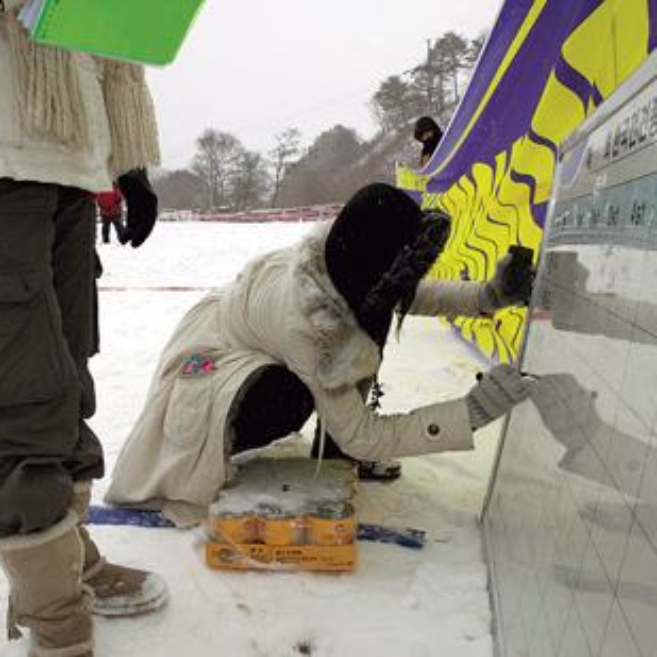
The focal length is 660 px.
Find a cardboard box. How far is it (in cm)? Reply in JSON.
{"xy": [285, 517], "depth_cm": 148.7}
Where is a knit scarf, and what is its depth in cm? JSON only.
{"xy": [69, 105], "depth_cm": 108.7}
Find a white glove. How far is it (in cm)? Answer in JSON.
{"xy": [496, 394], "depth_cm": 135.6}
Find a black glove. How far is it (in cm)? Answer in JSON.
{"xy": [137, 207], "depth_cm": 148.1}
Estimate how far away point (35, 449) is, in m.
1.11
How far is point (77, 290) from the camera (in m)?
1.26
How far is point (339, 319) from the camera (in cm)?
142.1
